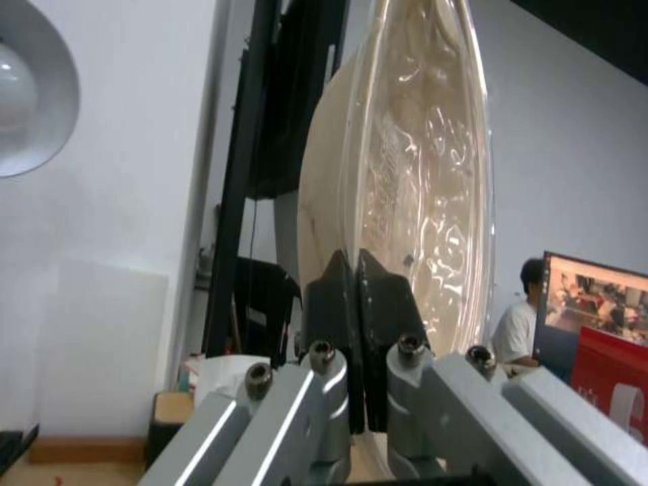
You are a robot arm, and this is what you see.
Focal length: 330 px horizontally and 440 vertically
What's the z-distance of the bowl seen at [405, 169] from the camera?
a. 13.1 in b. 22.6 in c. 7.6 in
c. 7.6 in

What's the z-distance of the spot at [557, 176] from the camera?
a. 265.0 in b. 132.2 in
b. 132.2 in

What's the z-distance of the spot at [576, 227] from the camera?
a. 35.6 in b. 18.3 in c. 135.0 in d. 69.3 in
c. 135.0 in

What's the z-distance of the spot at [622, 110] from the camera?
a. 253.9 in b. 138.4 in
b. 138.4 in

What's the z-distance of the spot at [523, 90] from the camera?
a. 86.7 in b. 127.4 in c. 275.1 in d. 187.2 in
b. 127.4 in

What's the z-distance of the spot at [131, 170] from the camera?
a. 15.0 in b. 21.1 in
b. 21.1 in

